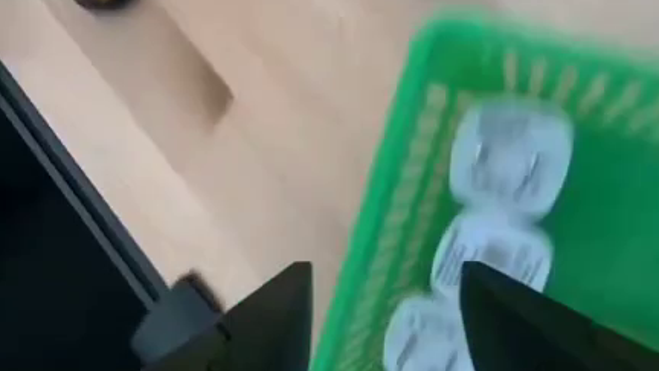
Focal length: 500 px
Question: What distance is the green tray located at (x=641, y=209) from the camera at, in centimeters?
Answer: 14.6 cm

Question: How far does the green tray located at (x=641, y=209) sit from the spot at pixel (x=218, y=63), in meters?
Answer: 0.160 m

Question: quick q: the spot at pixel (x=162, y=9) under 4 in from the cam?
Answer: no

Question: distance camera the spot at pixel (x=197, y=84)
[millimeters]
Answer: 208 mm

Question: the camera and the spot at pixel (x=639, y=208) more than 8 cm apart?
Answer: yes

